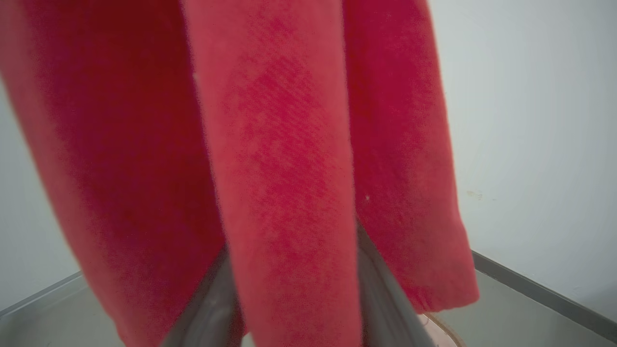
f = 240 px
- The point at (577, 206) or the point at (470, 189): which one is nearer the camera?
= point at (577, 206)
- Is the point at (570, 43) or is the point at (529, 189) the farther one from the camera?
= point at (529, 189)
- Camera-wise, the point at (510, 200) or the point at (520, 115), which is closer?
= point at (520, 115)
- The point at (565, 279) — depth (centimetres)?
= 46.7
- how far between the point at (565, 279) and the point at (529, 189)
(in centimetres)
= 21.2
